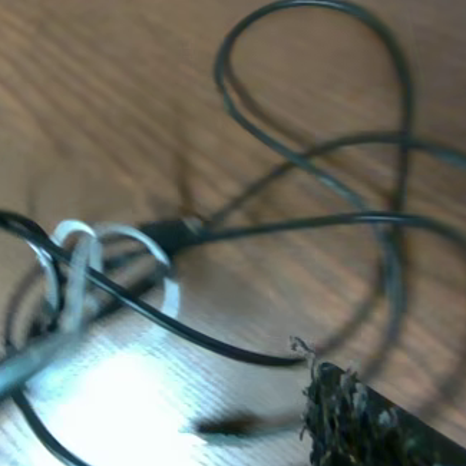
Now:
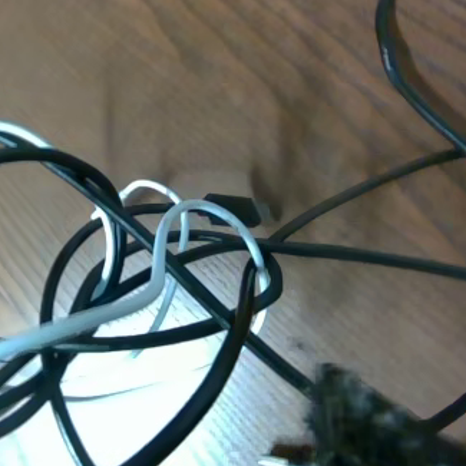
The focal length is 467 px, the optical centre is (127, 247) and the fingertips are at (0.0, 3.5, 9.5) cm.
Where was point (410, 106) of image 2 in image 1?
[252, 134]
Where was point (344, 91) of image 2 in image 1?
[203, 135]
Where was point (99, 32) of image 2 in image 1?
out of view
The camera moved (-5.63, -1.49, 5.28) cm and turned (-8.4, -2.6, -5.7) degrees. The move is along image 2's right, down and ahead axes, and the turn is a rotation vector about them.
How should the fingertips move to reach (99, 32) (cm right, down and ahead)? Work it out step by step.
Same point in image 1: out of view, so can't triangulate
Depth ≈ 28.0 cm
Right of the camera = (x - centre x) * depth / focal length = (99 - 127) * 28.0 / 467 = -1.7 cm
Down from the camera = (y - centre y) * depth / focal length = (32 - 247) * 28.0 / 467 = -12.9 cm
Offset = (right, down, depth) - fingertips = (-1.7, -12.9, 28.0) - (0.0, 3.5, 9.5) = (-1.7, -16.4, 18.5) cm
Would closing now pinch that exact spot? no
